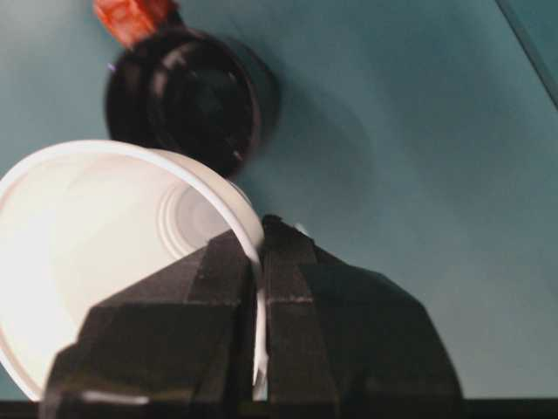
**Let me know the depth of the surface at (251, 175). [cm]**
30.8 centimeters

**How much further from the camera does the holder at (187, 99) appear to be than the surface at (244, 71) in cm?**
5.2 centimeters

**Is the gap between the camera and the surface at (542, 80) smaller than 20 centimeters? True or false?**
false

**Find the depth of the surface at (462, 71). [cm]**
27.3 centimeters

**Estimate how far from the lens the surface at (343, 165) is. [cm]**
29.7 centimeters

